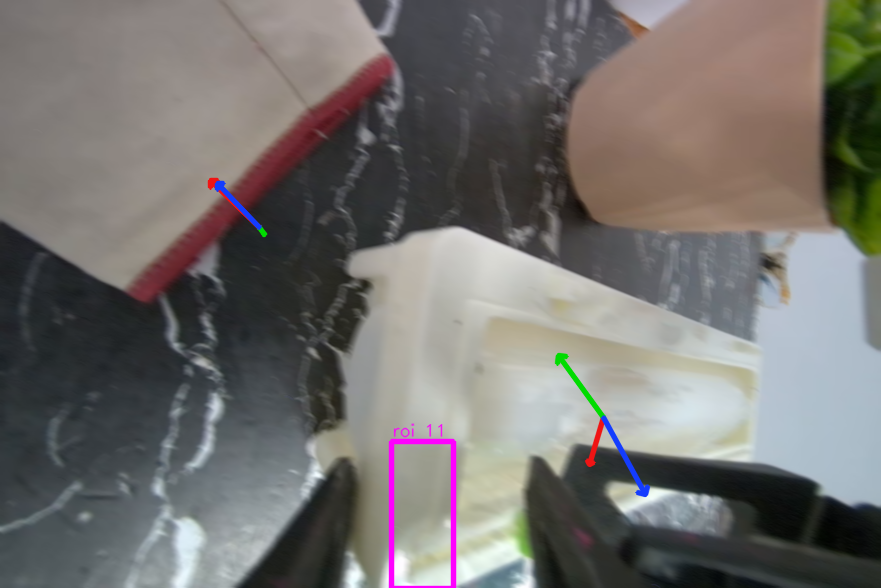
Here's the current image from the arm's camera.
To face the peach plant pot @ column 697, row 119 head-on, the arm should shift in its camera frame up.
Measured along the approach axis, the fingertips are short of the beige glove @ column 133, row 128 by 2 inches.
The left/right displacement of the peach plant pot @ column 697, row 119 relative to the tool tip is 5 inches to the right.
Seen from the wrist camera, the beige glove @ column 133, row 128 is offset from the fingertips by 4 inches to the left.
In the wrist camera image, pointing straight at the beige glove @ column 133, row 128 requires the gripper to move up.
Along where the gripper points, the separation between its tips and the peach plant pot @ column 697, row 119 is 4 inches.
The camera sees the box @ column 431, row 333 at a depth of 3 inches.
